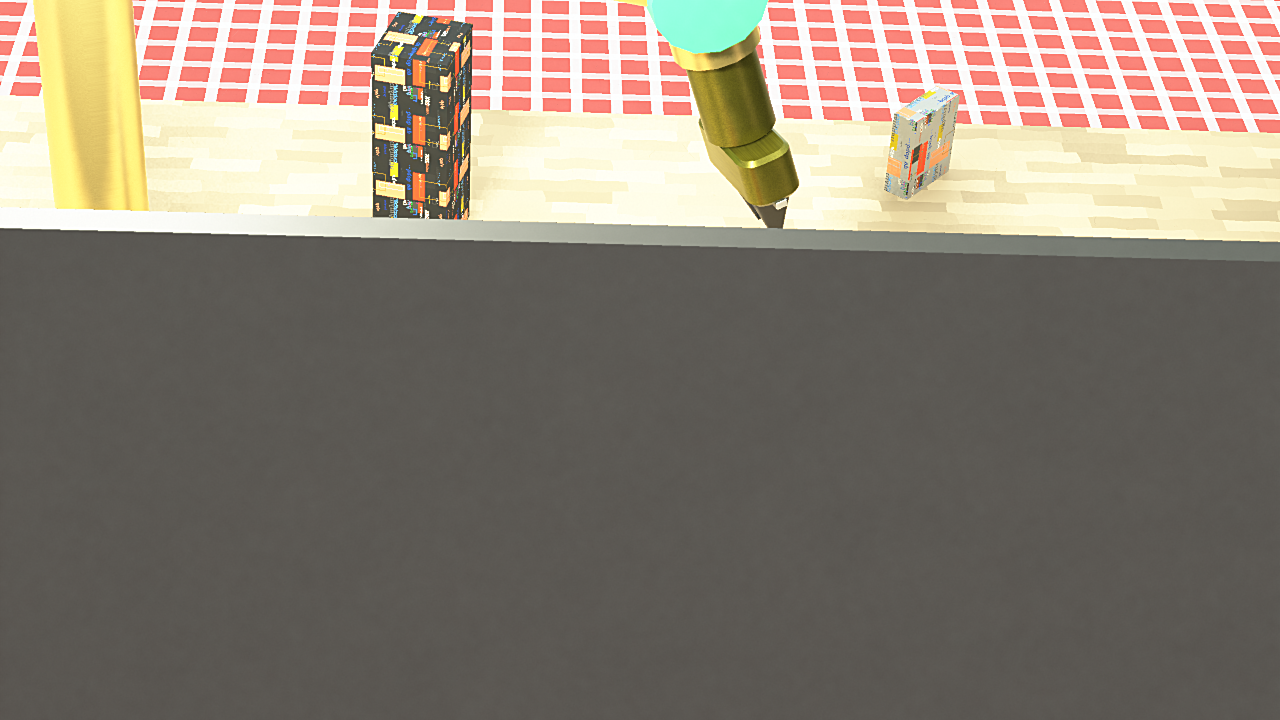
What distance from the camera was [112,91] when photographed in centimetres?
186.4

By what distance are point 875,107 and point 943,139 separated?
1.33m

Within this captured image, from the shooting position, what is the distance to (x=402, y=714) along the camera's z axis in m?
1.62

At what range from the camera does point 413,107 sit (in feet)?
7.23

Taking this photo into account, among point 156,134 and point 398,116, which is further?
point 156,134

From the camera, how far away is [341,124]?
2466 millimetres

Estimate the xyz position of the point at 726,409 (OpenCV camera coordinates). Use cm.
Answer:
(5.0, 2.9, 148.0)

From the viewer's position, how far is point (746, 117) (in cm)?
202.8

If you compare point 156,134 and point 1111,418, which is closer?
point 1111,418

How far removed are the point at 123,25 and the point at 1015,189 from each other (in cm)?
94.3

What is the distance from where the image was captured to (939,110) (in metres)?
2.38

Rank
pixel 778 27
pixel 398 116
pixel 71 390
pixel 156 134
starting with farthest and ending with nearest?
pixel 778 27
pixel 156 134
pixel 398 116
pixel 71 390

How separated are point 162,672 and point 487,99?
2186 millimetres

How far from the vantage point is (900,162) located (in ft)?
7.86

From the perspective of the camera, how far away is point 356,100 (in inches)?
144.78

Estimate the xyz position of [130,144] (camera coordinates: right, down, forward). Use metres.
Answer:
(-0.378, -0.160, 1.902)

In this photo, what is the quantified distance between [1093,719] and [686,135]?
985 millimetres
